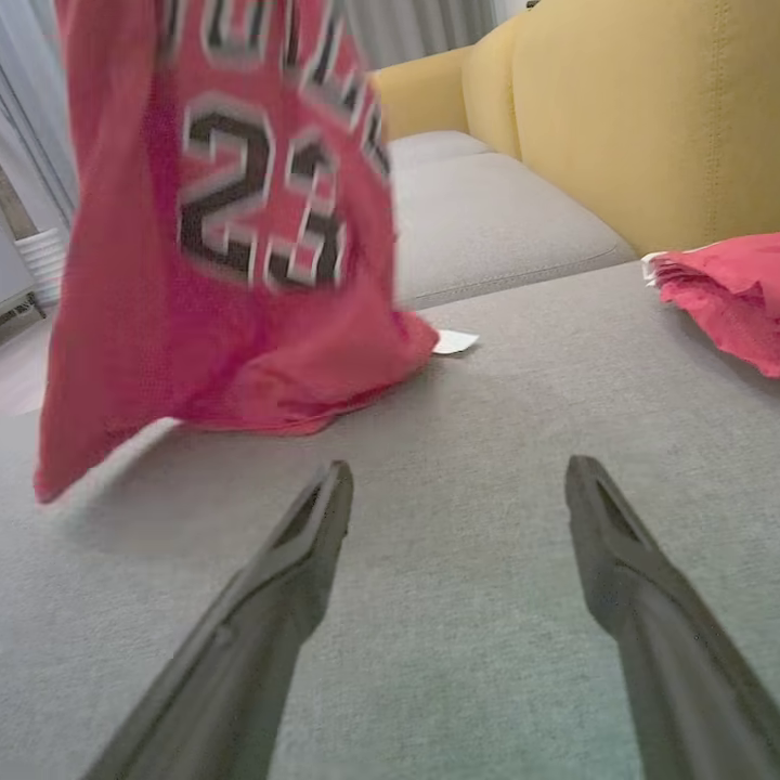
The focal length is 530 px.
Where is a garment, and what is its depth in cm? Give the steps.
Position in the image: (222, 216)
Endpoints: (67, 251), (395, 251)
Size in pixels = 395 - 67 = 328 px
Actual size ≈ 13.7 cm
Depth = focal length * actual size / size in pixels = 530 * 13.7 / 328 = 22.1 cm
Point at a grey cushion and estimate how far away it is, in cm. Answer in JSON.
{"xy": [731, 521], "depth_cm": 19.8}
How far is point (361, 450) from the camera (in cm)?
27.6
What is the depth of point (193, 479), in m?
0.288
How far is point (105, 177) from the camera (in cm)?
21.0
